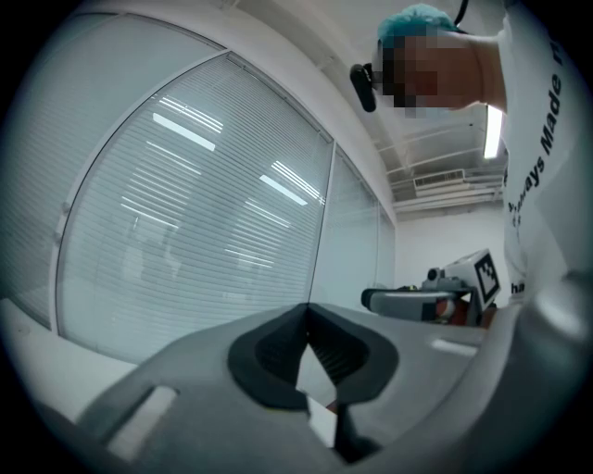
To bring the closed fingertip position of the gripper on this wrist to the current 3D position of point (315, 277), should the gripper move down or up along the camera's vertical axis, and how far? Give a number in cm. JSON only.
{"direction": "down", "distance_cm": 27.7}

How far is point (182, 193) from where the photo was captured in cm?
55.0

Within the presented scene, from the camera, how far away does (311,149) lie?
3.807ft

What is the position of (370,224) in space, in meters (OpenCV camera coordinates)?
(1.027, -0.165, 1.872)

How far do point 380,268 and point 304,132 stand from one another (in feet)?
7.252

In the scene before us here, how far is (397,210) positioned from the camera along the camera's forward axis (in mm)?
3074

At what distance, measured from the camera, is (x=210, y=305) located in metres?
0.612

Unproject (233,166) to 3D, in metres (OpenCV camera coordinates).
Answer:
(-0.379, -0.406, 0.719)

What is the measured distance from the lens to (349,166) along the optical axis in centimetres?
161.0

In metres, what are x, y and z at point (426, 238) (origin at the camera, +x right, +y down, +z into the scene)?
(3.049, 0.058, 2.641)

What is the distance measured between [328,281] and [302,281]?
0.303 m

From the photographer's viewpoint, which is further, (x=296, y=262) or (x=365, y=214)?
(x=365, y=214)

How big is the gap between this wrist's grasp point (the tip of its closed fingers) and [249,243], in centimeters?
72.5

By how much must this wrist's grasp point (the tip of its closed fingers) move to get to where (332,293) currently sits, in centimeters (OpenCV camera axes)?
(30.1, 47.2, 110.2)

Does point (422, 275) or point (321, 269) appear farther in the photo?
point (422, 275)

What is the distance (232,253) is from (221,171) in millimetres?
456

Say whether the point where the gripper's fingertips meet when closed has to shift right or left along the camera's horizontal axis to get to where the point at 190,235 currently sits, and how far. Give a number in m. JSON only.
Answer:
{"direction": "left", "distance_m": 0.530}

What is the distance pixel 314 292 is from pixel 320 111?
6.119 feet

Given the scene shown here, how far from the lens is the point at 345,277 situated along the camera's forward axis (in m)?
1.366

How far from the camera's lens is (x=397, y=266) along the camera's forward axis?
282.4 cm

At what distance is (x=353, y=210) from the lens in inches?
61.20

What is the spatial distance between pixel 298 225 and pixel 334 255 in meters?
0.489

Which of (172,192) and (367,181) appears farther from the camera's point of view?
(367,181)

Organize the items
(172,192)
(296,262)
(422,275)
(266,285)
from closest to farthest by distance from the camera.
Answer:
1. (172,192)
2. (266,285)
3. (296,262)
4. (422,275)

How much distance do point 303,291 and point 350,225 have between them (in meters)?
0.904

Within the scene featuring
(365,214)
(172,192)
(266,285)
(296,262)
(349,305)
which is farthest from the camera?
(365,214)

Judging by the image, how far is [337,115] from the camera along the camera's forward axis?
4.984 feet
